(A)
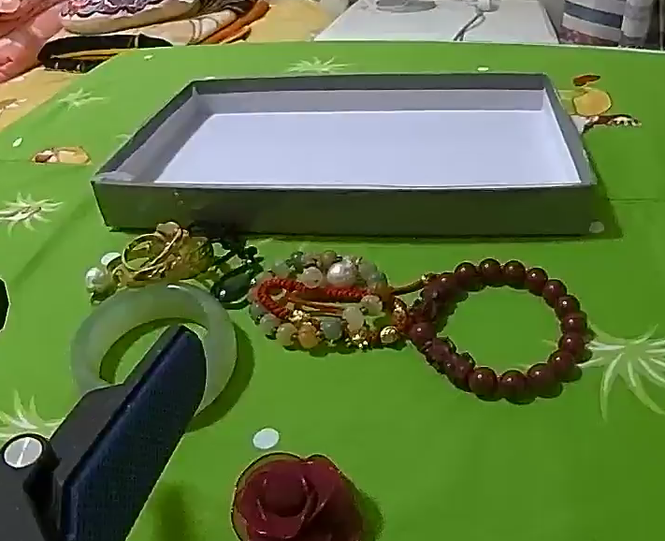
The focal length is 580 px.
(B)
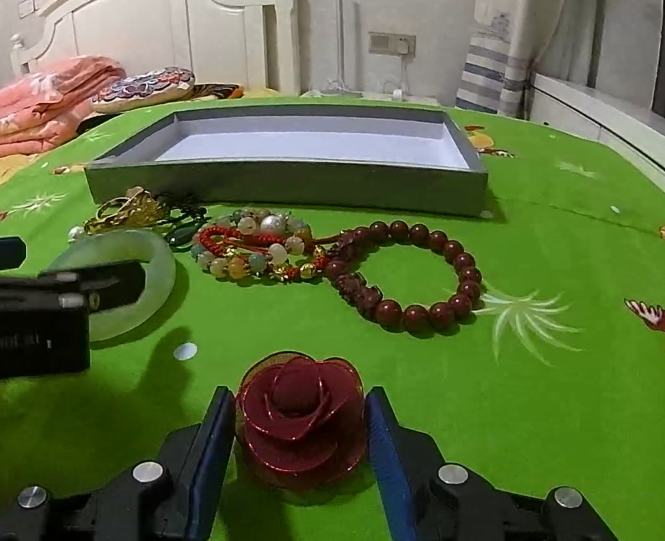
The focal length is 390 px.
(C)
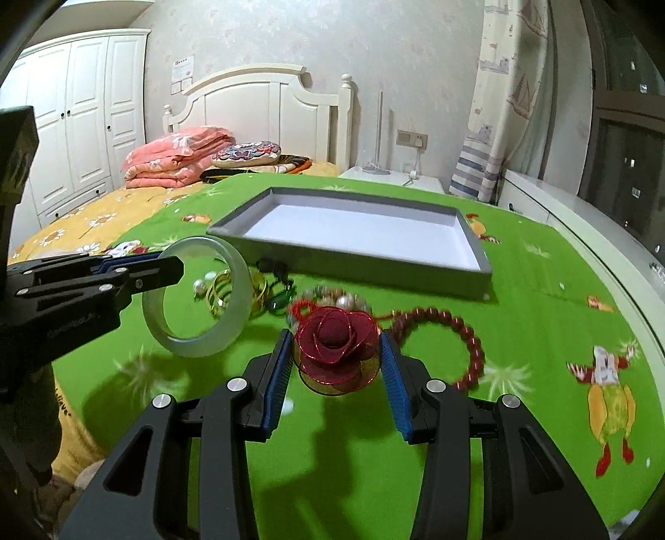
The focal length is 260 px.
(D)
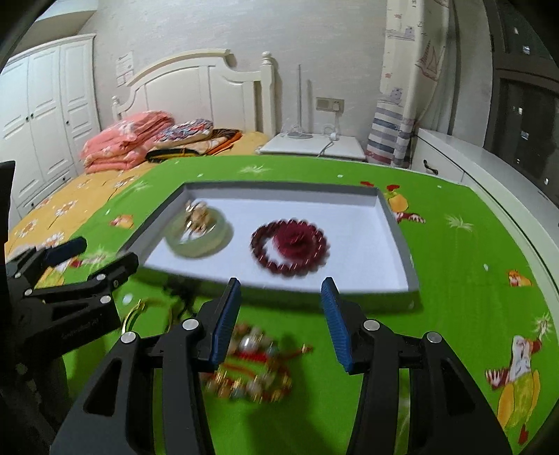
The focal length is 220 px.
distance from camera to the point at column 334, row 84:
106.5 centimeters.
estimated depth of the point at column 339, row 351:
7.4 centimeters.
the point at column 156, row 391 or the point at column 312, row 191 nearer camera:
The point at column 156, row 391.
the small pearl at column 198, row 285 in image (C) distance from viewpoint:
21.4 centimeters.
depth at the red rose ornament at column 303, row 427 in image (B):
9.7 centimeters.
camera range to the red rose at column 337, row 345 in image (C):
10.7 centimeters.
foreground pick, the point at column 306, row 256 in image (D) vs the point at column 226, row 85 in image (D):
The point at column 306, row 256 in image (D).
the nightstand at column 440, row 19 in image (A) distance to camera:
122.7 centimeters.
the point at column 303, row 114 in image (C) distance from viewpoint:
129.7 centimeters.
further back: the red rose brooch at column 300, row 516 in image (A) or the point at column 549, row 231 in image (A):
The point at column 549, row 231 in image (A).
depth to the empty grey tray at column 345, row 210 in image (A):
30.6 centimeters.
